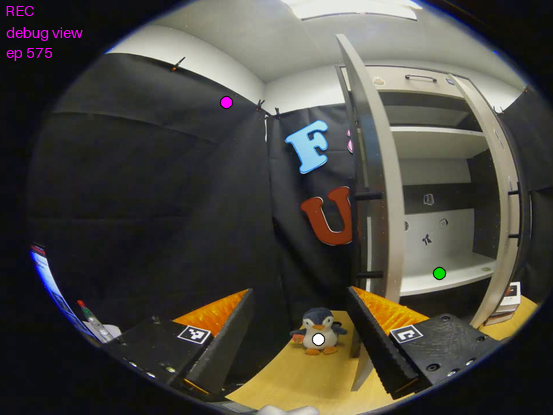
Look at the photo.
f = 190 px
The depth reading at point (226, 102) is 710 mm.
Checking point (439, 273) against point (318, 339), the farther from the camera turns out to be point (318, 339).
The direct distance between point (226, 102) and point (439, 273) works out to 1116 mm.
